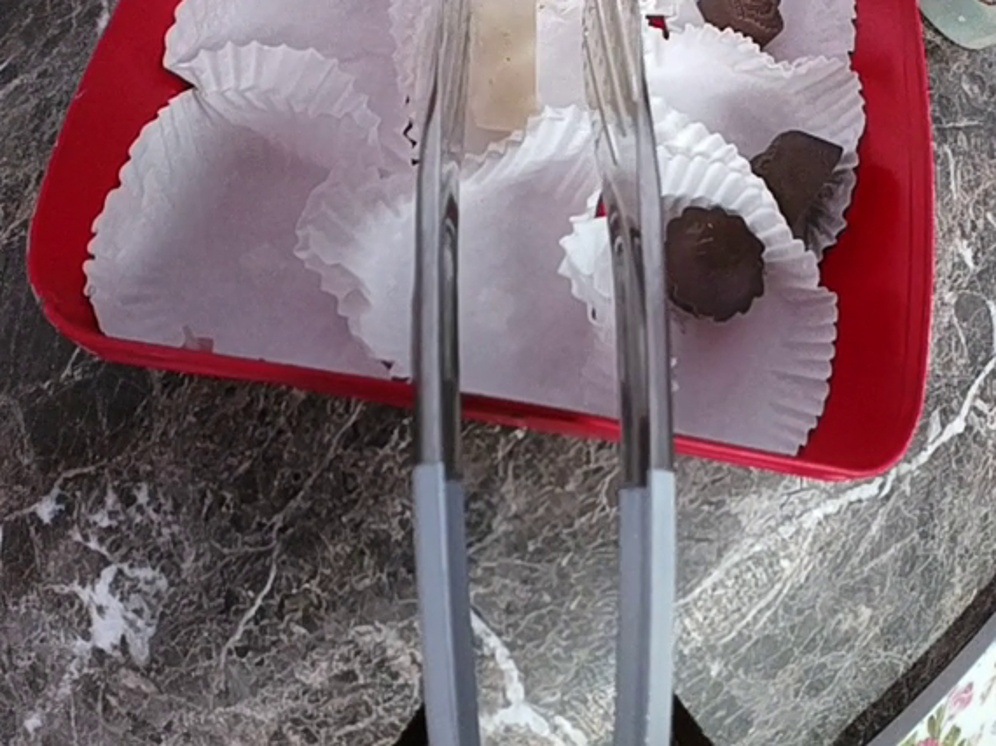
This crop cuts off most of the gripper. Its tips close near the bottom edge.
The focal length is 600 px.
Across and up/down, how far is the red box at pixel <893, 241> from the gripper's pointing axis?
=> Right 8.7 centimeters, up 7.1 centimeters.
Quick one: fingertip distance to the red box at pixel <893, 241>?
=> 13.3 centimeters.
